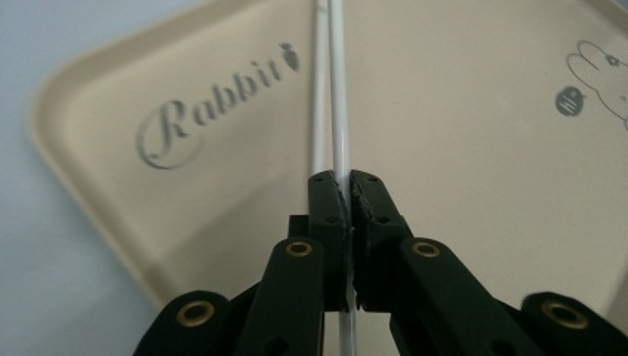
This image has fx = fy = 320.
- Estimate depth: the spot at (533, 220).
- 17.9 centimeters
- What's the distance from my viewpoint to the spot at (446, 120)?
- 19.4 centimeters
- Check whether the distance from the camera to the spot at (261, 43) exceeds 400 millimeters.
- No
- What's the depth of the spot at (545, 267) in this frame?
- 17.0 centimeters
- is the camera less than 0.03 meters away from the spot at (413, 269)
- No
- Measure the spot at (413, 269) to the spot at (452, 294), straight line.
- 0.9 centimeters
